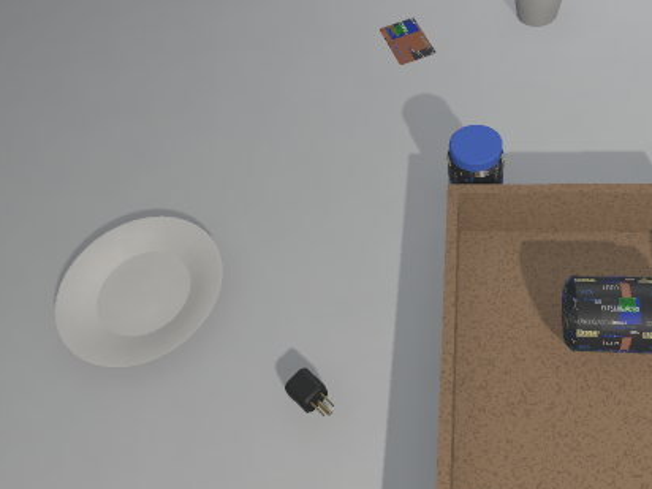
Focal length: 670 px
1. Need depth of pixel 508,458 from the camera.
About 23.9 inches from the camera.
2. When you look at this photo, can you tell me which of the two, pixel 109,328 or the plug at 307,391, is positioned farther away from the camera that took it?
I'd go with pixel 109,328.
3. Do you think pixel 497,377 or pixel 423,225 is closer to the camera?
Pixel 497,377 is nearer.
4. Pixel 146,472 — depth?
I'd estimate 26.4 inches.
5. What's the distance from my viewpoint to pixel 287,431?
26.2 inches.
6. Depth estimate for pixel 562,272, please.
Close to 27.5 inches.
